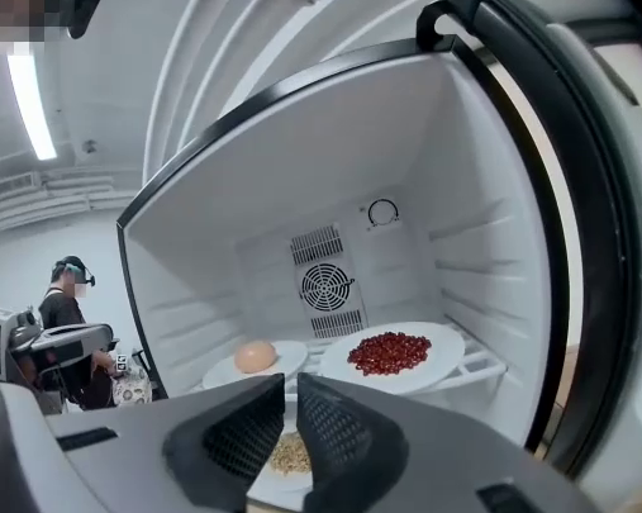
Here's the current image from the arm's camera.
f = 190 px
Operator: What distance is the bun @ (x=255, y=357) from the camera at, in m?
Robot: around 0.214 meters
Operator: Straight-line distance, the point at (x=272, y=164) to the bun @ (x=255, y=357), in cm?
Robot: around 22.7 centimeters
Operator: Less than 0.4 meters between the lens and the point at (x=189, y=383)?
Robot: yes
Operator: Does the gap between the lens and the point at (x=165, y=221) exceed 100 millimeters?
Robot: yes
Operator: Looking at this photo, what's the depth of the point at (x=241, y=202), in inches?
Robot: around 8.9 inches
